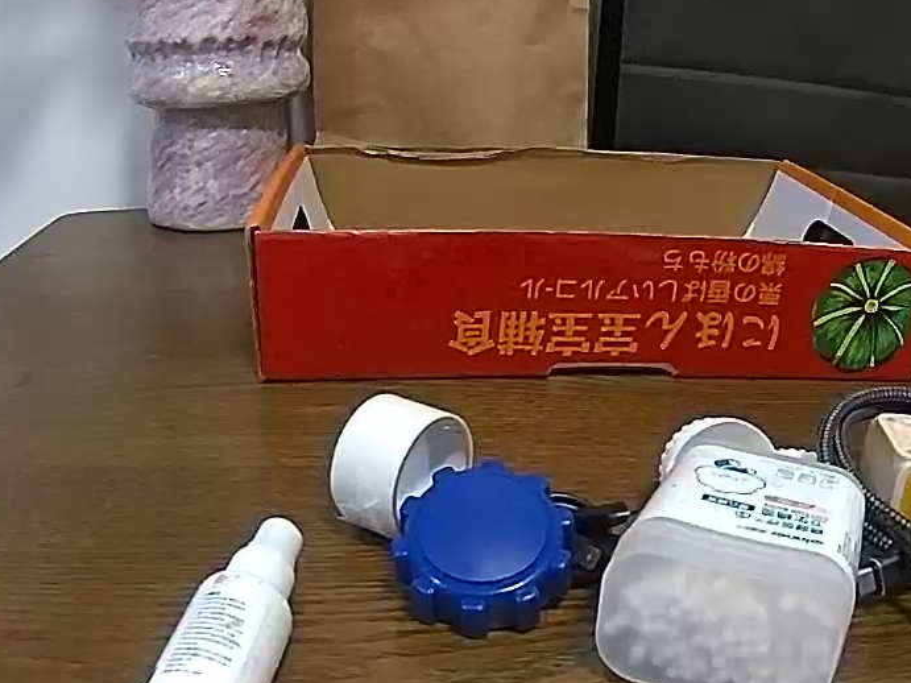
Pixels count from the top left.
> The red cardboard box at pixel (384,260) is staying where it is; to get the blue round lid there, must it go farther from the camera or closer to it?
farther
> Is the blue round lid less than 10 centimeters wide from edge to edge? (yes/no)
yes
